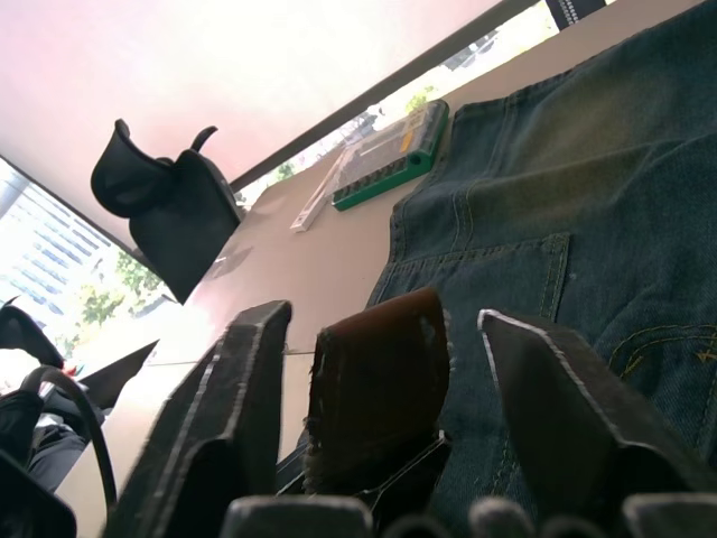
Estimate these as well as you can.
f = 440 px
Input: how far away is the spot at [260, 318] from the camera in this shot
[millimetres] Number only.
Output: 88
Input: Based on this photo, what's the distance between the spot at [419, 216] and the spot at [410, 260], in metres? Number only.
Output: 0.044
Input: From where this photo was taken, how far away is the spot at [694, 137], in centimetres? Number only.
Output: 23.6
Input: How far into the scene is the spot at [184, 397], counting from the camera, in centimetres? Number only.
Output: 6.4
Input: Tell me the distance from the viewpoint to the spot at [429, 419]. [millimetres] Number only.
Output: 100
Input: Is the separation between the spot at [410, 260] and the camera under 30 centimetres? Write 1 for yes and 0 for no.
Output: 0
